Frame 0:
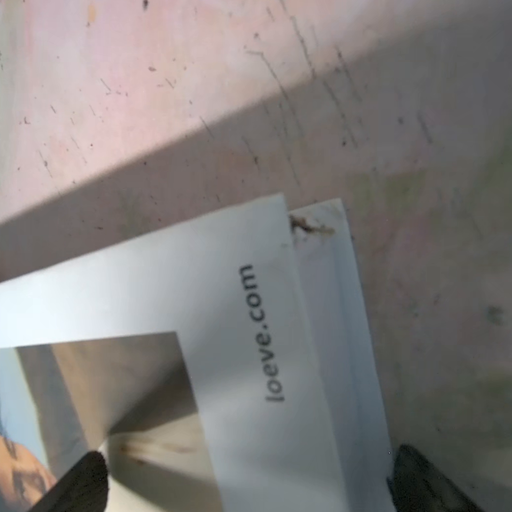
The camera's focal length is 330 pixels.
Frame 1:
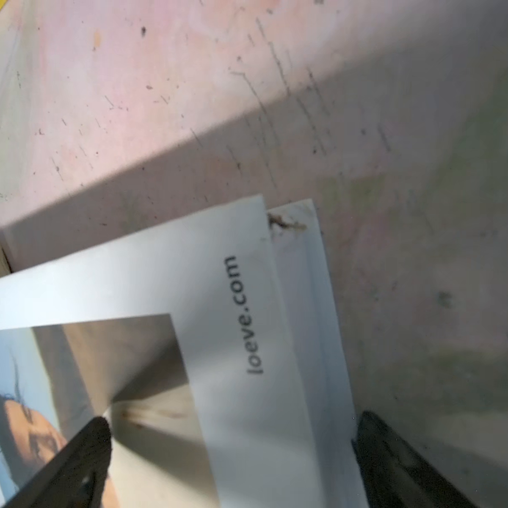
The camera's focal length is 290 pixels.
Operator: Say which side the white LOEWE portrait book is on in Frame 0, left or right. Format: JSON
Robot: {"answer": "left"}
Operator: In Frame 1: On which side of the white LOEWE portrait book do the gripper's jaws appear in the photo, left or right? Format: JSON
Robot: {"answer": "right"}
